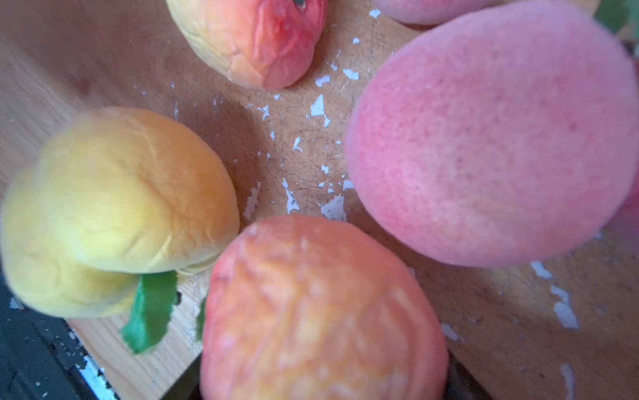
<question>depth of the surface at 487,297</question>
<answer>Close to 10.8cm.</answer>
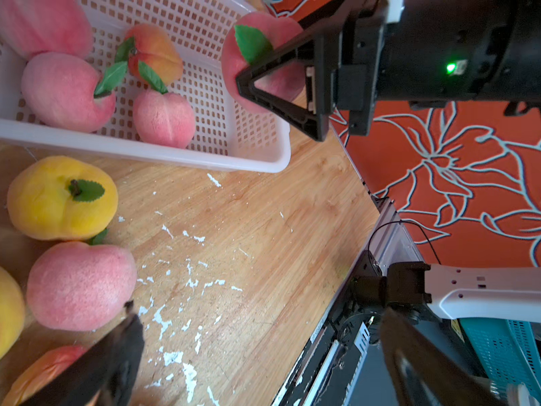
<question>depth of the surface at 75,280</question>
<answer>Close to 17.4cm.</answer>
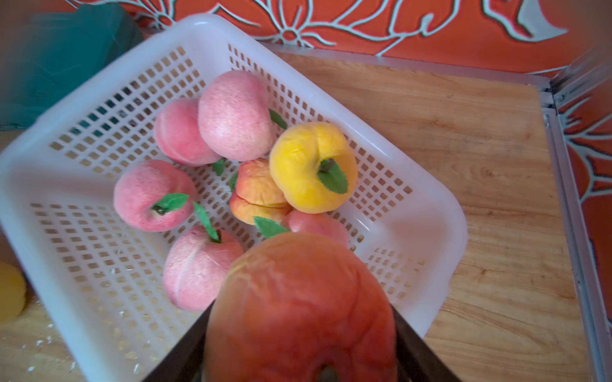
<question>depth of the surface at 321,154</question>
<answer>Close to 18.1cm.</answer>
